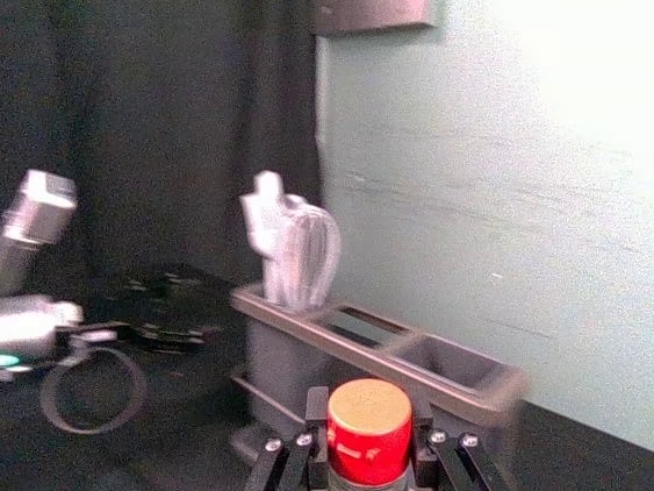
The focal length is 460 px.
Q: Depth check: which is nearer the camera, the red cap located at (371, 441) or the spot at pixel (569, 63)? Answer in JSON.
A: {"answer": "red cap located at (371, 441)"}
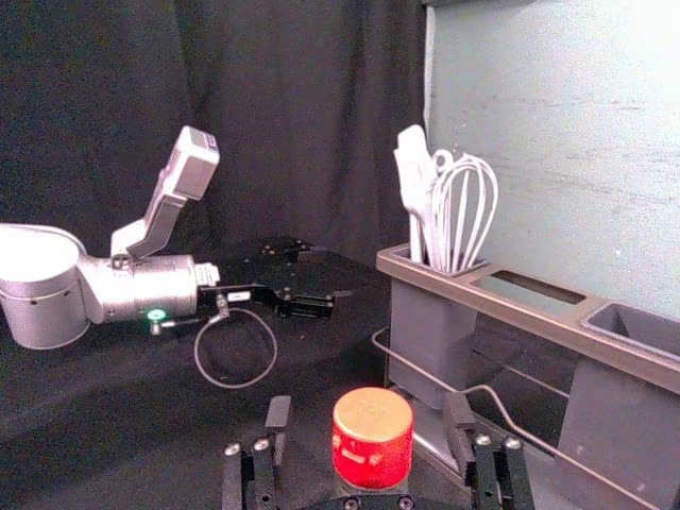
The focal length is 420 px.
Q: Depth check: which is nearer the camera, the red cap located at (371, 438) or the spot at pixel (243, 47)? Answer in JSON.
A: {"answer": "red cap located at (371, 438)"}
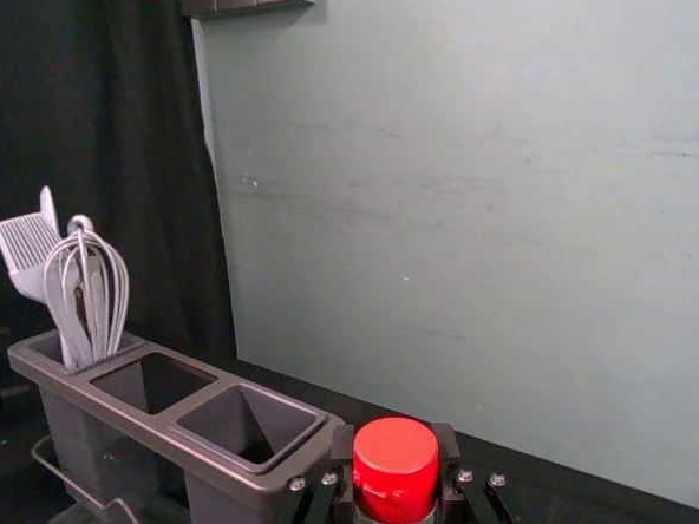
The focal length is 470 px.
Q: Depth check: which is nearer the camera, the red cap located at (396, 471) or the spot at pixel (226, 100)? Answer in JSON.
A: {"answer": "red cap located at (396, 471)"}
